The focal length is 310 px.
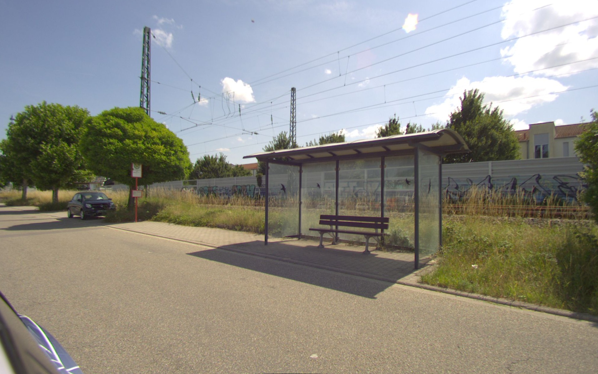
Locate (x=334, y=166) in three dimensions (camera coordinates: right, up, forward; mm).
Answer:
(1097, 517, 8622)

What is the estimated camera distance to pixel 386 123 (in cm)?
3131

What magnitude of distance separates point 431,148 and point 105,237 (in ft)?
34.4

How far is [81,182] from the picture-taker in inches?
1101

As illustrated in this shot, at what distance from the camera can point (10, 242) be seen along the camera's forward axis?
9768 millimetres

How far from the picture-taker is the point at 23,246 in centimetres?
893

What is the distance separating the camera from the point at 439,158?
264 inches

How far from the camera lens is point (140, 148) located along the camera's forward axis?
1529cm

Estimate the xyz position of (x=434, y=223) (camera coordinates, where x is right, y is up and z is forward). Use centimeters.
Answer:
(339, -88, 752)

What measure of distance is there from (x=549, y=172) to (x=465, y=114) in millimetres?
8240

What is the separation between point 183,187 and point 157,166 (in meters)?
38.2

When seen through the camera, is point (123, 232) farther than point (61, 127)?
No

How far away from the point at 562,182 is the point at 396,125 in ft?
45.7

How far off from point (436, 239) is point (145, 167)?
1445cm

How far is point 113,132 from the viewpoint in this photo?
49.0 feet

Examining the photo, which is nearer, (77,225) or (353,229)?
(353,229)

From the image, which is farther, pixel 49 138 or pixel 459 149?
pixel 49 138

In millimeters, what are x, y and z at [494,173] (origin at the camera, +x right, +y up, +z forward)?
(14103, 888, 21921)

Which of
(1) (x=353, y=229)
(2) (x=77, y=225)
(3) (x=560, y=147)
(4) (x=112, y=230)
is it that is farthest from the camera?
(3) (x=560, y=147)

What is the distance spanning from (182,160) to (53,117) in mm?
18176

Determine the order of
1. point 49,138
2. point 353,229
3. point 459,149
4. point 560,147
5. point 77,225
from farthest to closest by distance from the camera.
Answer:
point 560,147 > point 49,138 > point 77,225 > point 353,229 > point 459,149

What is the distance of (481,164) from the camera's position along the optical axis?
73.7ft

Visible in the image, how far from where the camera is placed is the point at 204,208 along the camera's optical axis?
16973mm
